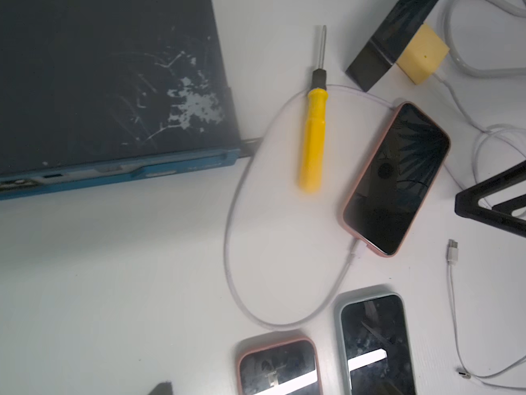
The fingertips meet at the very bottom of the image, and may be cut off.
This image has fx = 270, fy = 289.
Input: how far do I still have to push forward to be even with the phone located at x=400, y=171
1: 21.7 cm 2: 39.7 cm
Output: 1
Input: How much more forward travel do the fingers need to be level with the yellow-handled screwdriver?
1: 5.8 cm 2: 44.5 cm 3: 22.6 cm 4: 11.5 cm
Output: 3
Input: In the gripper's own coordinates, how far up or down is the yellow-handled screwdriver from its approach axis?
1: 8.5 cm down 2: 8.5 cm up
Output: 2
Input: Sideways and up-down adjustment to point the claw at the phone located at x=400, y=171?
1: 13.3 cm to the right, 2.0 cm up 2: 13.3 cm to the left, 2.0 cm up
Output: 1
